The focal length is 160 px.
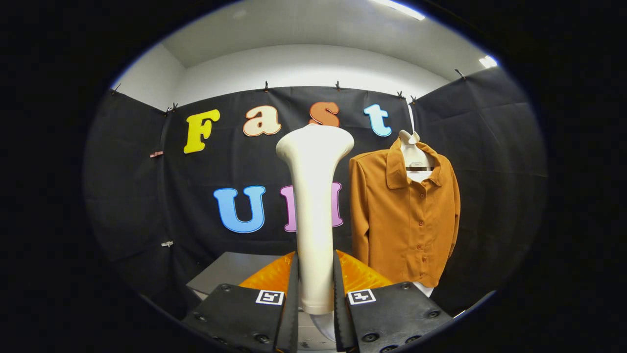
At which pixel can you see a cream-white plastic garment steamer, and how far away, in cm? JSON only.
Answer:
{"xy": [313, 205], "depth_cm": 13.4}

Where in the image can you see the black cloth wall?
(132,196)

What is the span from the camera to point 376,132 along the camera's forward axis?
3.295ft

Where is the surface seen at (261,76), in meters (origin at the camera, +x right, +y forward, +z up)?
(-0.410, 0.890, 0.911)

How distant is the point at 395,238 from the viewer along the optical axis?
0.392 m

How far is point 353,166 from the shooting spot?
0.441 m

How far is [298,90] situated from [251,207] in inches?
35.94

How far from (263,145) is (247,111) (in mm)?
300

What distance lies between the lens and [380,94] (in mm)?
1030

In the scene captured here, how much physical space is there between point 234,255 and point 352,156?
2.926 ft

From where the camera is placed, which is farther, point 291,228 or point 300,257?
point 291,228

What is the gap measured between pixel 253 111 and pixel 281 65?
56.4cm

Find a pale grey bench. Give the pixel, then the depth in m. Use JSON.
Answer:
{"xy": [230, 274], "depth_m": 0.389}

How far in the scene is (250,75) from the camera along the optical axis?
0.879 meters

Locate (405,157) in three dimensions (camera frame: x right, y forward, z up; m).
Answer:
(0.271, 0.429, 0.091)

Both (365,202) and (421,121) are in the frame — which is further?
(421,121)

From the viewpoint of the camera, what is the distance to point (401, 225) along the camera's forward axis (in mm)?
396

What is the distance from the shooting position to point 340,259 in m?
0.118

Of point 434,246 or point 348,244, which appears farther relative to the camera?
point 348,244

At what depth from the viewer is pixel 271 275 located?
0.091m

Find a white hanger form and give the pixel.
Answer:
[413, 157]
